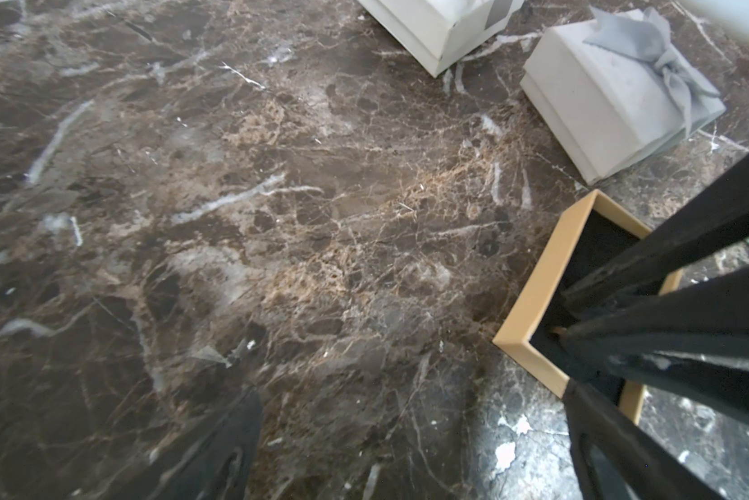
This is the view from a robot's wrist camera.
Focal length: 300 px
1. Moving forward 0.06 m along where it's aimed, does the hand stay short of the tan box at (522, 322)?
No
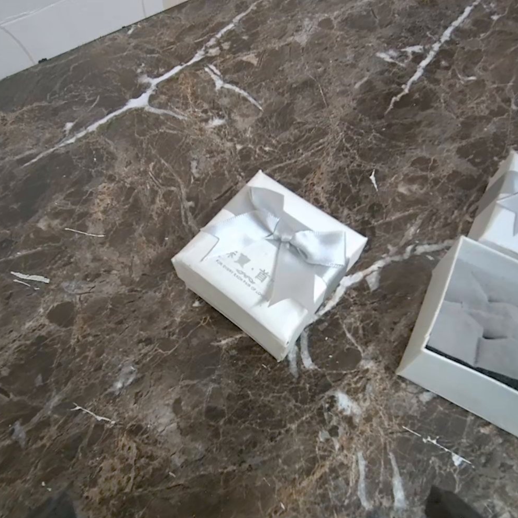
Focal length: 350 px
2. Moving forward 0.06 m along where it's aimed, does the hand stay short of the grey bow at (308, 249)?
Yes
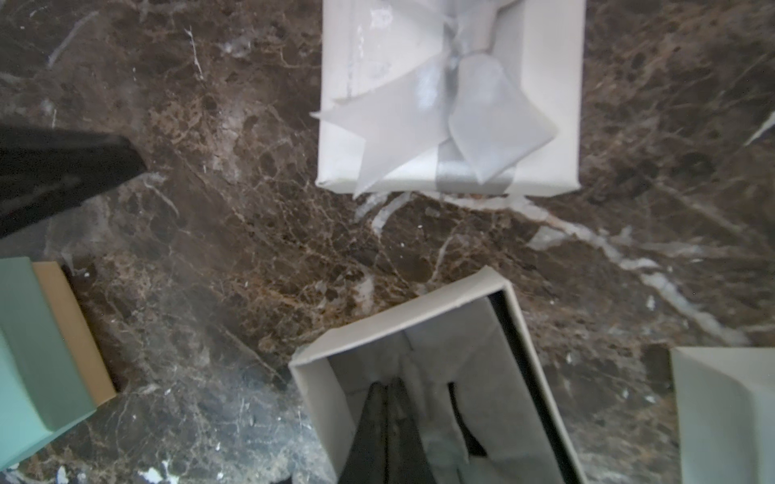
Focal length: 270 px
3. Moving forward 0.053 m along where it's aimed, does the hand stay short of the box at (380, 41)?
No
